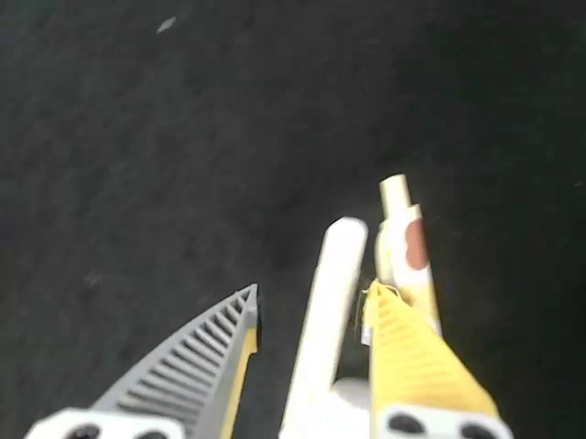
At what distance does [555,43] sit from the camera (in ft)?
0.449

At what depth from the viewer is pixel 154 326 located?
156 millimetres

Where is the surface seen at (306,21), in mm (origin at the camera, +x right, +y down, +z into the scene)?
(8, -64, 139)

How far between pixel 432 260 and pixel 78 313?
132 mm

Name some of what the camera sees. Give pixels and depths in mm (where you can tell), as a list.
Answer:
- white cylindrical marker (330, 265)
- yellow pen (403, 240): 143 mm

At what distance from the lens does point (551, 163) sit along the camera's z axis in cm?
14.1

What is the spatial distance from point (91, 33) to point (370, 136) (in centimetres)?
10.4

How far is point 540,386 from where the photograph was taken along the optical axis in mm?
150

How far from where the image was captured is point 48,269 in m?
0.157

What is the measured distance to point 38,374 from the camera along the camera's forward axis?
0.529 feet

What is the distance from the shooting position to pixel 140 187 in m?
0.151

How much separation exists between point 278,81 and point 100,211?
0.262 feet

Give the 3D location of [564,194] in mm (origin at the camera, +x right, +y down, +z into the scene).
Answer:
(96, -7, 142)

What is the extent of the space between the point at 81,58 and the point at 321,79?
8.4cm

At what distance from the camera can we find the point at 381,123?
0.143 meters
